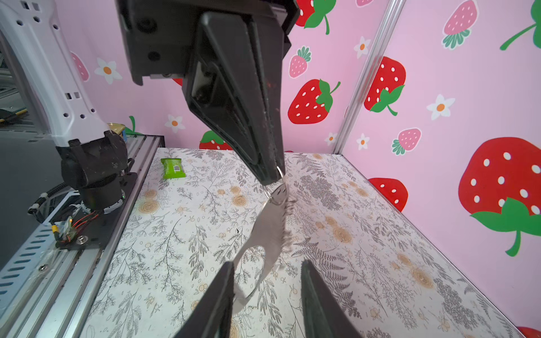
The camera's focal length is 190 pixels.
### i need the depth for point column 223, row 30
8.7 centimetres

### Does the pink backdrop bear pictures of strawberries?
Yes, the pink backdrop is decorated with strawberries.

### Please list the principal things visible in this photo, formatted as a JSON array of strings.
["robot arm", "gripper fingers", "table with a floral surface", "patterned pink backdrop", "small green object", "metal rail"]

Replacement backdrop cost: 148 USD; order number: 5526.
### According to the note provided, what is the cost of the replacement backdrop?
148 USD

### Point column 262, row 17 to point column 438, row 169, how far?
62.9 centimetres

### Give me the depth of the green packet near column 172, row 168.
52.8 centimetres

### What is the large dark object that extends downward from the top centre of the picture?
It is a black robotic arm or gripper part.

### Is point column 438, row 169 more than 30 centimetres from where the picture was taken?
Yes

